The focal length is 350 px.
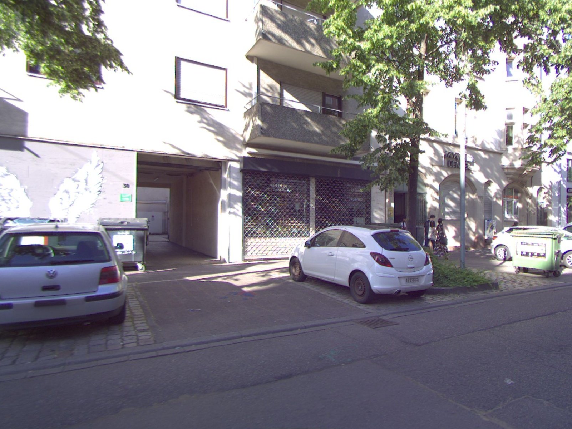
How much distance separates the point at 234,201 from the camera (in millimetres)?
12397

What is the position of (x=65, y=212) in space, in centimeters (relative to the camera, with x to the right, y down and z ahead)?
(-610, -4, 1013)

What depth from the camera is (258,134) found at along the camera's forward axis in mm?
11576

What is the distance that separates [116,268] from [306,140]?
27.1 feet

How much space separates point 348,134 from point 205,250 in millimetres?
8740

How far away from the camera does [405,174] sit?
992cm

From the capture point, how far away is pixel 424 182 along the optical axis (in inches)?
672

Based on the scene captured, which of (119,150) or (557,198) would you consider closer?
(119,150)

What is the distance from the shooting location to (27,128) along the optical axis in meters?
9.79

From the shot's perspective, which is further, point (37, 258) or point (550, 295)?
point (550, 295)

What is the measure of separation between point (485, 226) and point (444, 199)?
321 cm

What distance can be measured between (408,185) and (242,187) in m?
5.67

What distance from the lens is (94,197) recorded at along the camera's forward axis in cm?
1047

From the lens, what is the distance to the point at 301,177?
1368 centimetres

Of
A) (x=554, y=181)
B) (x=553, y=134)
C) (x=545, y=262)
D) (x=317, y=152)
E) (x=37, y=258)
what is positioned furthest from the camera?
(x=554, y=181)

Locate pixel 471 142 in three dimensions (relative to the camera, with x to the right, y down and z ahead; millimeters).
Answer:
(10135, -3765, 18687)

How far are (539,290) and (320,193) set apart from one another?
26.5 ft

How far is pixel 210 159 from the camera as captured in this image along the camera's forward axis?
42.7 feet

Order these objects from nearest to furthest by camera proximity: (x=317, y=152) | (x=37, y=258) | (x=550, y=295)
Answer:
(x=37, y=258) → (x=550, y=295) → (x=317, y=152)

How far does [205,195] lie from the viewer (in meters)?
14.7

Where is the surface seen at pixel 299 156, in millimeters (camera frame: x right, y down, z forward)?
(520, -2173, 13633)

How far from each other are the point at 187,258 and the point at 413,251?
8.20 m

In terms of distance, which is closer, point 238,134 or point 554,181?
point 238,134
